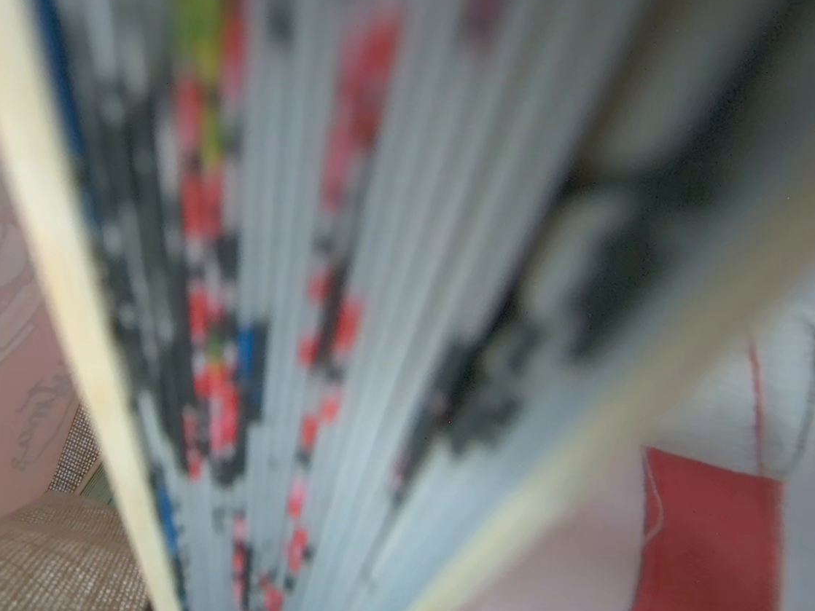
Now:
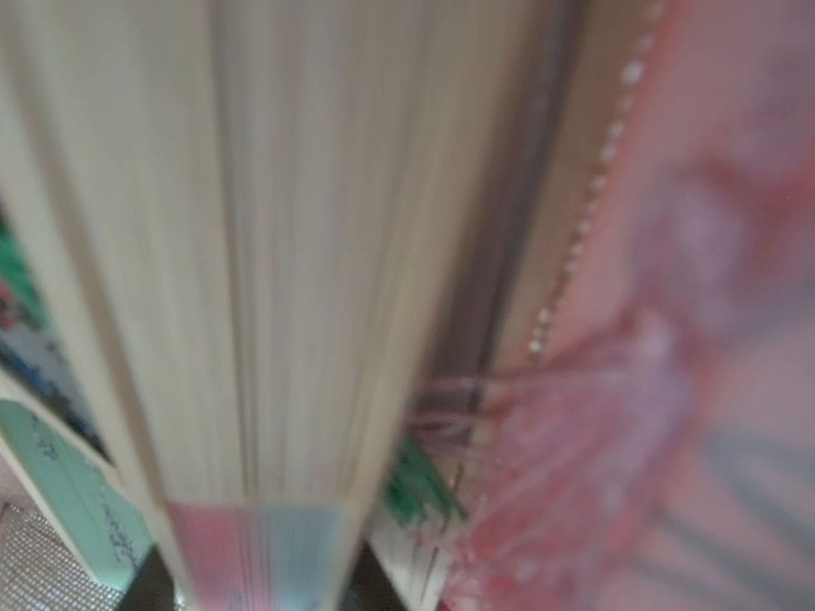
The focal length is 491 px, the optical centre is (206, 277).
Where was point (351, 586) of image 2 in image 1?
on the gripper
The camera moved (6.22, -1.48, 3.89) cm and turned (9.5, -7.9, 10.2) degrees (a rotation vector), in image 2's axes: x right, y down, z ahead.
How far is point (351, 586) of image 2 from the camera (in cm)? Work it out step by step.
Match in image 1: it moves with the camera, so can't triangulate
Estimated depth ≈ 7.8 cm
